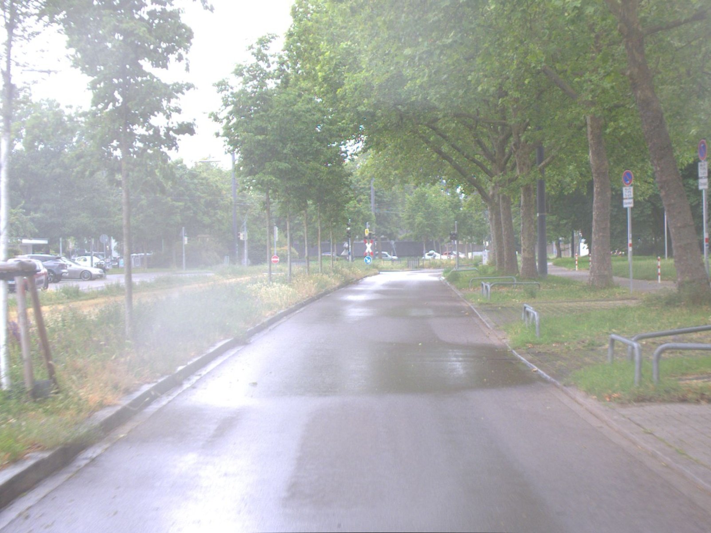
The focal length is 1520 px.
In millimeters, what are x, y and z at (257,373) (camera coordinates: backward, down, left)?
(-18395, 1282, 1186)

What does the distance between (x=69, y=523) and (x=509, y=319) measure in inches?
914

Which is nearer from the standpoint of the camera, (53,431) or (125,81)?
(53,431)

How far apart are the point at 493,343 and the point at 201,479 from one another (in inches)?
591

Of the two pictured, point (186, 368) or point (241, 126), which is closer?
point (186, 368)

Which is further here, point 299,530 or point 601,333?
point 601,333

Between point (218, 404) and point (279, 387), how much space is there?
180 cm

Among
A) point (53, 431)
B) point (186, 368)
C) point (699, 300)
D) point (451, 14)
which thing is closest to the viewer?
point (53, 431)

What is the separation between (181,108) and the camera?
2134 centimetres

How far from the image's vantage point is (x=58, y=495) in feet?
31.1

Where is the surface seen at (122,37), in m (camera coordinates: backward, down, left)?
(-19.10, -2.84, 2.92)

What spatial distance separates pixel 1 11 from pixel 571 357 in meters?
10.8

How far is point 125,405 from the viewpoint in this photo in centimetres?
1354

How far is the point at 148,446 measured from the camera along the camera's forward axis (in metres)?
11.7

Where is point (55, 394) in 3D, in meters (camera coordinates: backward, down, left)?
(-13.26, 1.10, 2.61)

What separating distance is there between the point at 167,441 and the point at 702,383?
6.10 m

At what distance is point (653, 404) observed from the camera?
1444 cm

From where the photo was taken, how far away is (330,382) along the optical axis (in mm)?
17040

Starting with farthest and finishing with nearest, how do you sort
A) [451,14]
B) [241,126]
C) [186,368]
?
[241,126] > [451,14] > [186,368]

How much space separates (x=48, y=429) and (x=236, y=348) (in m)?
11.2

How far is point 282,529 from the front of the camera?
8.31 m

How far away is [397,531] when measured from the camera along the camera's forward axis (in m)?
8.20

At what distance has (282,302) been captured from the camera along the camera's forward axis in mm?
32001
